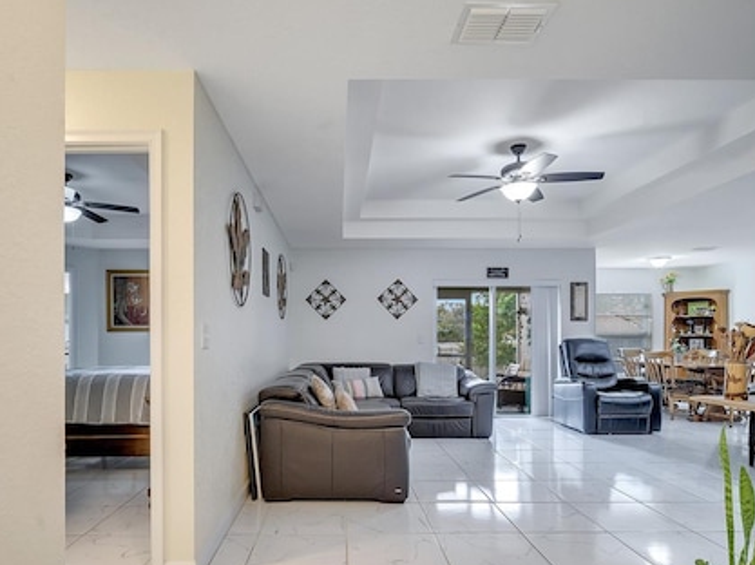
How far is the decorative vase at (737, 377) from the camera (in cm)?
255.3
